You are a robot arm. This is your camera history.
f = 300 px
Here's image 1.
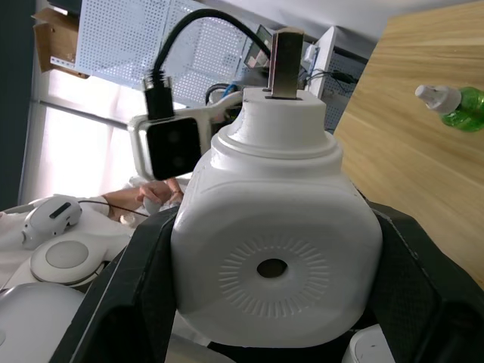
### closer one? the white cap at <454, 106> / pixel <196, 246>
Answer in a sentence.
Pixel <196, 246> is closer.

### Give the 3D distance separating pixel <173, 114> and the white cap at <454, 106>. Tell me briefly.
Roughly 0.306 metres in a straight line.

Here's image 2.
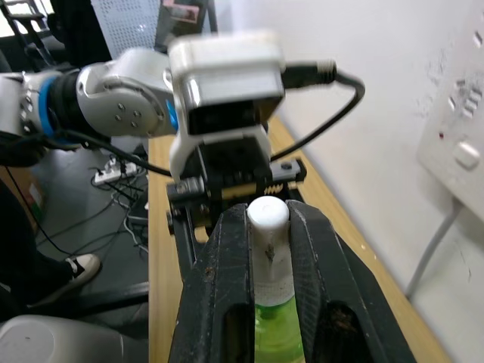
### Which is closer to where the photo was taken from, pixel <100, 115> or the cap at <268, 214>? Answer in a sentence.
The cap at <268, 214> is nearer the lens.

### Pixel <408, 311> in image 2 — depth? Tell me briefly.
0.322 metres, roughly.

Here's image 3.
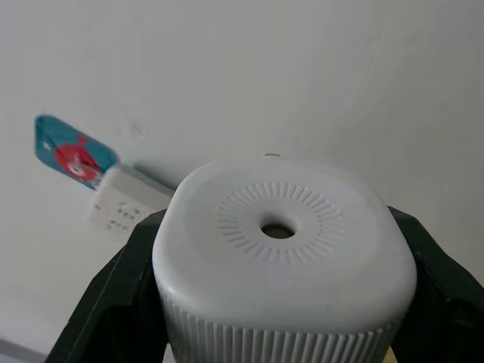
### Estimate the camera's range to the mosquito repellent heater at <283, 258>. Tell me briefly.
Depth: 0.062 metres.

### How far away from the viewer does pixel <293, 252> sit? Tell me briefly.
Depth: 0.064 metres.

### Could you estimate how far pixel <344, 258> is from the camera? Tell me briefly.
About 0.062 metres from the camera.

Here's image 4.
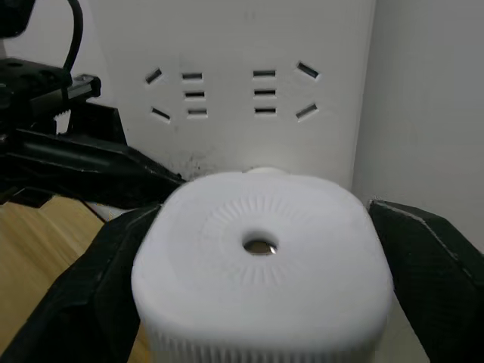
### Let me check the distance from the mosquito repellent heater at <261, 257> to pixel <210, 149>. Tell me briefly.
Around 0.050 metres.

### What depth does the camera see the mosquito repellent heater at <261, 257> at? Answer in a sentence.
Its depth is about 0.069 metres.

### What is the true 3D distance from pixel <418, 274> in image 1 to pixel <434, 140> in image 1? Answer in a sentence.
They're about 0.423 metres apart.

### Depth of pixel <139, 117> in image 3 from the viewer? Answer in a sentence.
Pixel <139, 117> in image 3 sits about 0.274 metres away.

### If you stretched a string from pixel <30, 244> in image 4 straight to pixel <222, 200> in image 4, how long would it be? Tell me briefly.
Somewhere around 0.453 metres.

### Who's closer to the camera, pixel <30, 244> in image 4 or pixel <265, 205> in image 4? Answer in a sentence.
Pixel <265, 205> in image 4 is nearer the lens.

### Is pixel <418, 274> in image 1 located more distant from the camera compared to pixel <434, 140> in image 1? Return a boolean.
false

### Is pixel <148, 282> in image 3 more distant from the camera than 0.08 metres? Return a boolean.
false

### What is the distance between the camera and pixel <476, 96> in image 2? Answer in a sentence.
Its depth is about 0.195 metres.

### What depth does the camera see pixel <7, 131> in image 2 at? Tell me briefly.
0.244 metres, roughly.

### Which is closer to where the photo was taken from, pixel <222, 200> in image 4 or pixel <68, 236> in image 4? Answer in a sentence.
Pretty sure it's pixel <222, 200> in image 4.

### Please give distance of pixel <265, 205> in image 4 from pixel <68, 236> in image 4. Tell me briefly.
Just about 0.442 metres.

